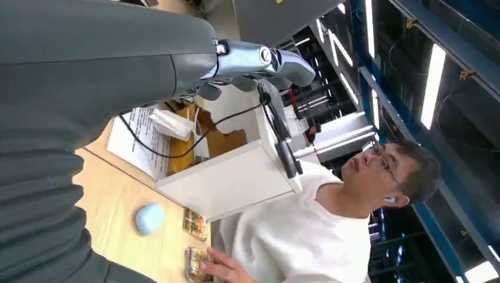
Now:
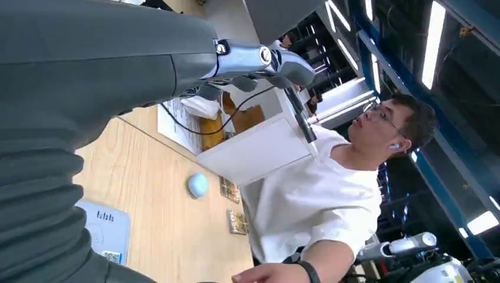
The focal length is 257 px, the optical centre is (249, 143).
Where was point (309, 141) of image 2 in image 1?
[290, 177]
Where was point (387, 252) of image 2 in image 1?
out of view
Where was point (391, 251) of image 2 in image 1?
out of view
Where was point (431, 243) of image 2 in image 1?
out of view
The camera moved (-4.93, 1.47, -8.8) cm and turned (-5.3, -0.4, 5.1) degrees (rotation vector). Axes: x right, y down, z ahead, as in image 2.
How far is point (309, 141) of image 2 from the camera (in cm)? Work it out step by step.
Match in image 1: (290, 177)
Lens distortion: small
Without the rotation = (290, 177) rotated by (5.3, 0.4, -5.1) degrees = (293, 149)
Parallax in x = 293 - 309 = -16 px
Pixels from centre = 293 - 249 = 44 px
Depth = (focal length * move right - pixels from centre * move ahead) / parallax = (257 * (-4.93) - 44 * (-8.8)) / (-16) = (-1267.01 - (-387.2)) / (-16) = -879.81 / (-16) = 55.0 cm
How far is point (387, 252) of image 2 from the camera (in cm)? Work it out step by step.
Match in image 1: out of view, so can't triangulate
Depth ≈ 179.0 cm
